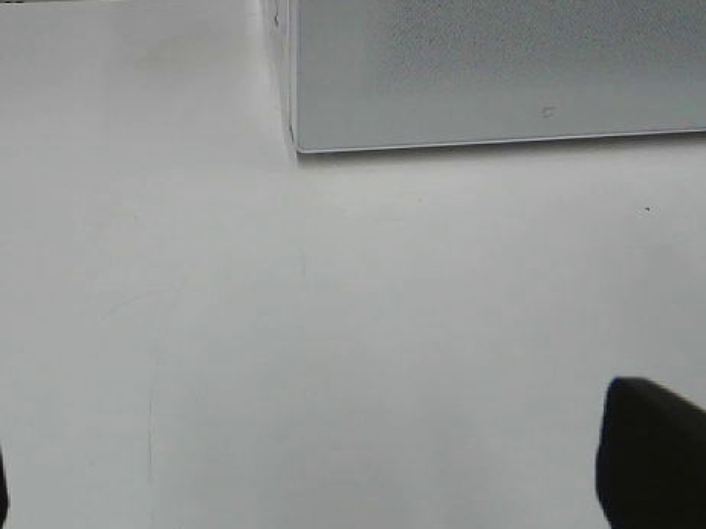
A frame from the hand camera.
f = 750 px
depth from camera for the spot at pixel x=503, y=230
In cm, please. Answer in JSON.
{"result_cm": 50.6}

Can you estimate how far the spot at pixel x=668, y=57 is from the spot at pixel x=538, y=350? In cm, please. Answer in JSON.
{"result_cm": 22.3}

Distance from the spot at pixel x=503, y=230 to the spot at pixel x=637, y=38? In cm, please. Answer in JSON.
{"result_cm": 14.7}

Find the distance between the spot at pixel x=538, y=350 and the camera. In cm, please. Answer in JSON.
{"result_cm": 44.2}

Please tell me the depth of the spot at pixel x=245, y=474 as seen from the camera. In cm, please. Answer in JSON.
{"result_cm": 38.1}

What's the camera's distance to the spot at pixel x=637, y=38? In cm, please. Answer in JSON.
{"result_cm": 50.1}

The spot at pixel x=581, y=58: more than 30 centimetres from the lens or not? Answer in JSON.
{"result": true}

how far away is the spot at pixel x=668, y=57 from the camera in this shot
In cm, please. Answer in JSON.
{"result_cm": 51.6}

